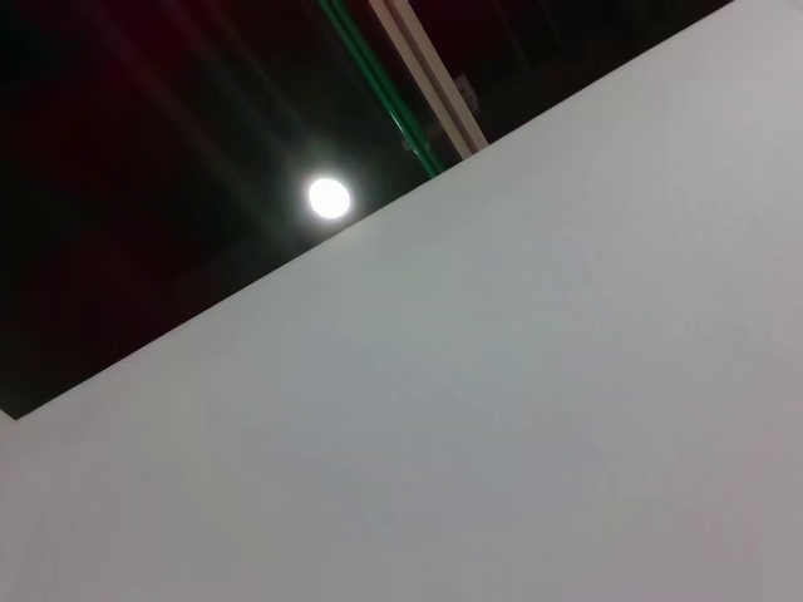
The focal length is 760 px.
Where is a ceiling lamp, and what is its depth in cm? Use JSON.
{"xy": [329, 196], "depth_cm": 383.2}
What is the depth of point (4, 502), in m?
1.15
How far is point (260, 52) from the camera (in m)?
3.55
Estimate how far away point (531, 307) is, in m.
0.83
